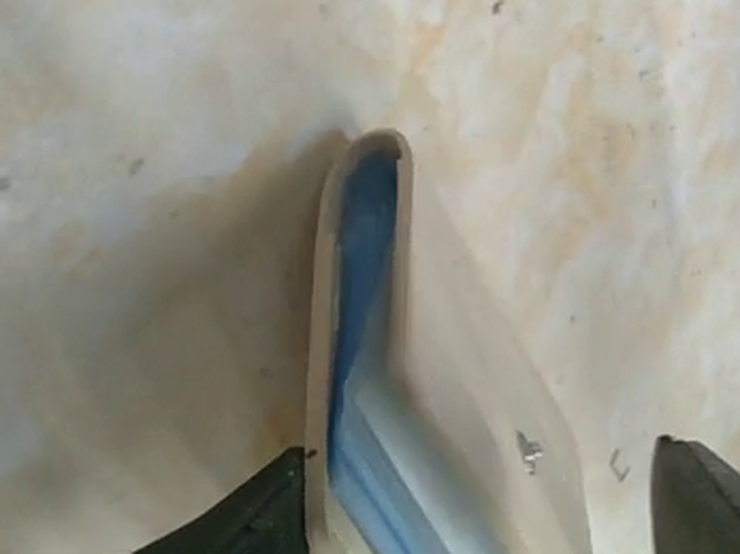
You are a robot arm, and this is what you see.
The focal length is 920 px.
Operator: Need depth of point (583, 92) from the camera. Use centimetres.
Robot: About 24.5 centimetres.
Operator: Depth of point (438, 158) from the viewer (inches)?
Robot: Somewhere near 8.2 inches.
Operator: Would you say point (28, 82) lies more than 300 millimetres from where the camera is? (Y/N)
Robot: N
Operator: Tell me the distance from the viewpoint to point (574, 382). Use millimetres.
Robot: Close to 266 millimetres.
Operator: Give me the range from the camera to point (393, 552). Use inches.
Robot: Looks like 6.3 inches.
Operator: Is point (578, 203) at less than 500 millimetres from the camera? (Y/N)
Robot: Y
